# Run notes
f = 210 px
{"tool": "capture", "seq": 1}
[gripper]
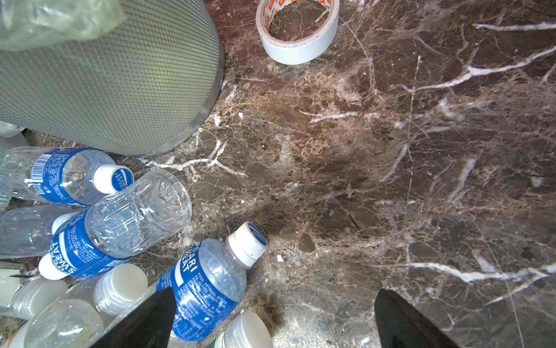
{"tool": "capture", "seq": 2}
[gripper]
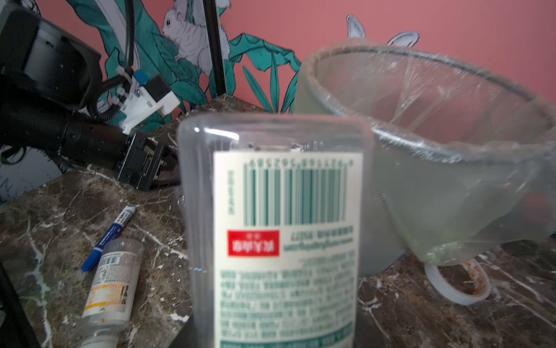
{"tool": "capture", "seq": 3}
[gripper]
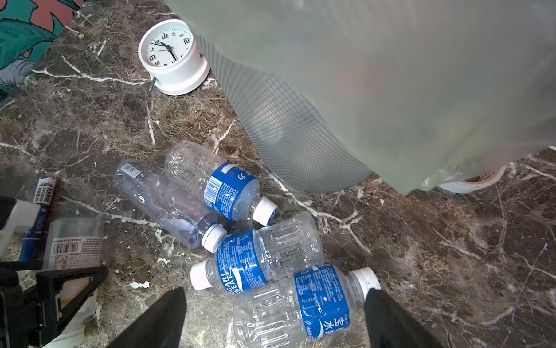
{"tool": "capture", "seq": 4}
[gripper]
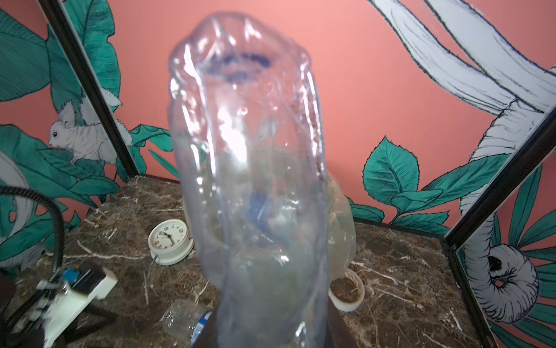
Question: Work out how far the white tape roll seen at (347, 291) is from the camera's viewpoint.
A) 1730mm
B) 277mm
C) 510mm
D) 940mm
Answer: C

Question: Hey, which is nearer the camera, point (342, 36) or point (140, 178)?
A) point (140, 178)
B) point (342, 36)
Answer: B

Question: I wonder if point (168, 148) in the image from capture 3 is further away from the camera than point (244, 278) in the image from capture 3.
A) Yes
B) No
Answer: A

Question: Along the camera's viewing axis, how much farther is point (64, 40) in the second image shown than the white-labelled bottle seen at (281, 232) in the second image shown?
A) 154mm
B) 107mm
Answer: A

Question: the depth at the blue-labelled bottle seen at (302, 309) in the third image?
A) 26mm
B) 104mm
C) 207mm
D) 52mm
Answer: C

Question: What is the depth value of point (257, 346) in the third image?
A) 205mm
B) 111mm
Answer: A

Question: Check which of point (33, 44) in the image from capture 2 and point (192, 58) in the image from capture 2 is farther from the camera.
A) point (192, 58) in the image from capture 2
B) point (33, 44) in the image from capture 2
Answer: A

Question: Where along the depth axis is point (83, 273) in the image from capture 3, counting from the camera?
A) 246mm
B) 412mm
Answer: A

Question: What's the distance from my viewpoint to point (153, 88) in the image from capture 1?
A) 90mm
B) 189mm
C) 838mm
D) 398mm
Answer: B

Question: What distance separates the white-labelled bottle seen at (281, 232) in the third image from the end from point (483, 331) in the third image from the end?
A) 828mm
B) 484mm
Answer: B

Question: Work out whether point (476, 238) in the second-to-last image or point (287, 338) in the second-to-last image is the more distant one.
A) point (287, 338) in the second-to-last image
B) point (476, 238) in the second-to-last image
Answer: B

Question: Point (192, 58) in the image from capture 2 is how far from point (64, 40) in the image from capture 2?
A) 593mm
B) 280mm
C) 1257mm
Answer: A

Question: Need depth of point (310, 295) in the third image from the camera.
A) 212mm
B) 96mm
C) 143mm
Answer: A

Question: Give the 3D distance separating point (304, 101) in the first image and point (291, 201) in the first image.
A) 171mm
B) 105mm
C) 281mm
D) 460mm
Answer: B

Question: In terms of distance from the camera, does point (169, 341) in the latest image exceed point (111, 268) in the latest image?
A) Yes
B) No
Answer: B

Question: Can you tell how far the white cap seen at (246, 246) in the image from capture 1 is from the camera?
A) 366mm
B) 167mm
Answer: B

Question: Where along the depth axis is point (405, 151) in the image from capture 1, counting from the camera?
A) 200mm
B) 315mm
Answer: A

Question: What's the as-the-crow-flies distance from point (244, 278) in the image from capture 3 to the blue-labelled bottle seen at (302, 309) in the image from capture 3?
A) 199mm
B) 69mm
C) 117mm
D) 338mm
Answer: B

